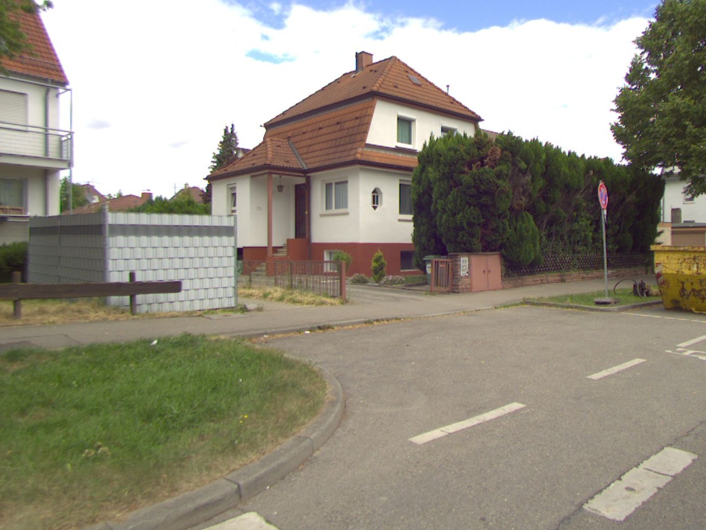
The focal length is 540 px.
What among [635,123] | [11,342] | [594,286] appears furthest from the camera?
[635,123]

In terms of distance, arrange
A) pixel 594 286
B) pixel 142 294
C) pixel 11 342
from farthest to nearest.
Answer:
pixel 594 286 → pixel 142 294 → pixel 11 342

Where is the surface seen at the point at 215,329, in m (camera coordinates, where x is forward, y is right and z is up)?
(8.25, -2.03, -0.92)

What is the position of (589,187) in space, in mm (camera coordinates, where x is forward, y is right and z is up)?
(19730, 8876, 2778)

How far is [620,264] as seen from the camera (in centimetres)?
2164

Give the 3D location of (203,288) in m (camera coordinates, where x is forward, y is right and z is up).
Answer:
(10.95, -2.93, -0.43)

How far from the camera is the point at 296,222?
78.2 feet

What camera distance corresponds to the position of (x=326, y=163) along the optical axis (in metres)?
21.0

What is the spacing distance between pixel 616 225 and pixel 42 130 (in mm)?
20943

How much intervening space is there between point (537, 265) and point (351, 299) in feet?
26.9

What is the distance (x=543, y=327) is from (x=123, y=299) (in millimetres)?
7500

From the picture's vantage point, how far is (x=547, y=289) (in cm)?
1581

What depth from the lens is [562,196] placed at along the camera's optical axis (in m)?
18.1

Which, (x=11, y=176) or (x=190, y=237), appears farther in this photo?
(x=11, y=176)

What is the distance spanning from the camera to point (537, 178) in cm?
1636

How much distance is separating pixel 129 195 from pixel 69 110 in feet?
114

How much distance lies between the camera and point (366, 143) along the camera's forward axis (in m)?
20.6

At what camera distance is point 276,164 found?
2132 cm

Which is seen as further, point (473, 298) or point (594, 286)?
point (594, 286)

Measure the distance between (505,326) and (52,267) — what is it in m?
9.41

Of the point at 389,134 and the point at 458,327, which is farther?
the point at 389,134

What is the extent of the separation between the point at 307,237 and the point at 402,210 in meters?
4.08

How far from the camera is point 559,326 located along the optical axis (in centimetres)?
969
